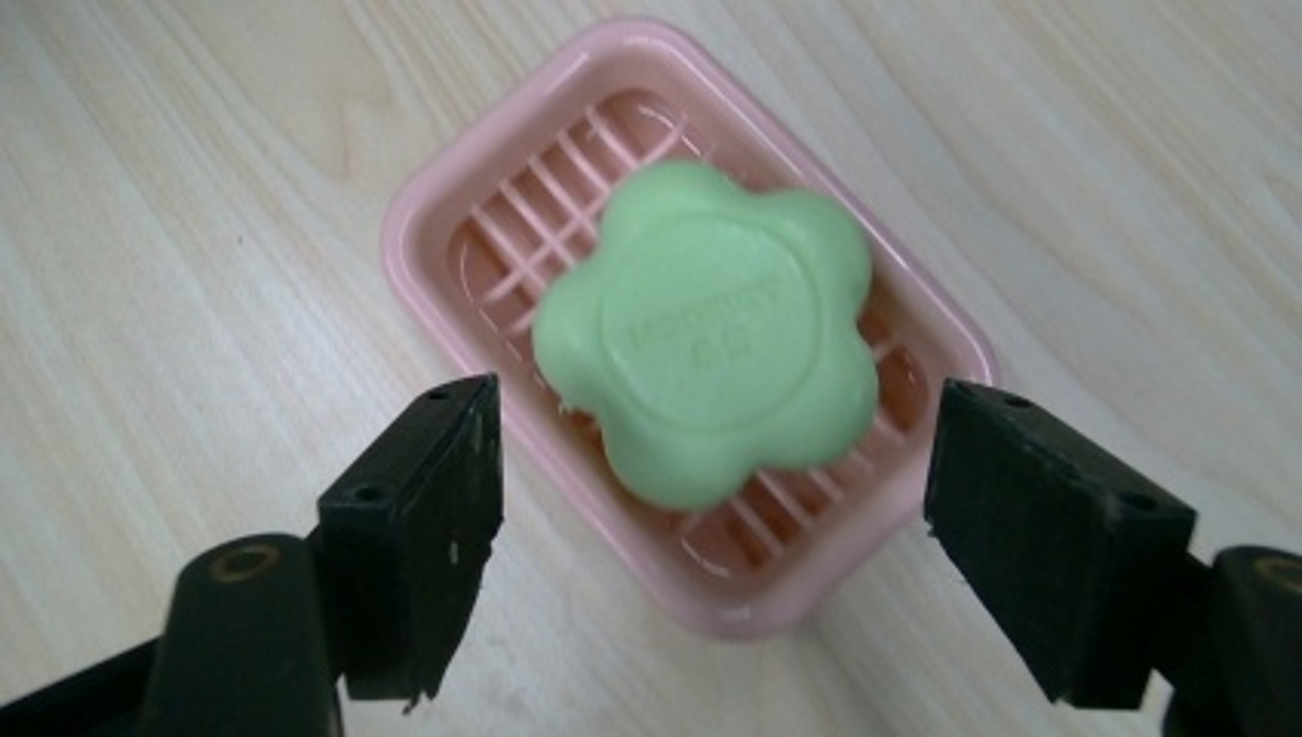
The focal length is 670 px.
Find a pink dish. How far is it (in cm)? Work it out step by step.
Location: (631, 99)
Opposite edges: (495, 112), (885, 538)
Span in the image = sqrt((885 - 495)**2 + (538 - 112)**2) = 578 px
True span ~ 11.9 cm
Depth = focal length * true span / span in the image = 670 * 11.9 / 578 = 13.8 cm
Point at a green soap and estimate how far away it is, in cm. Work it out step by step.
Location: (698, 345)
Opposite edges: (706, 167), (706, 505)
Span in the image = 505 - 167 = 338 px
True span ~ 6.1 cm
Depth = focal length * true span / span in the image = 670 * 6.1 / 338 = 12.1 cm
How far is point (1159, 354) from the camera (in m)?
0.160
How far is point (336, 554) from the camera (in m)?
0.065
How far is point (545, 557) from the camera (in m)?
0.165
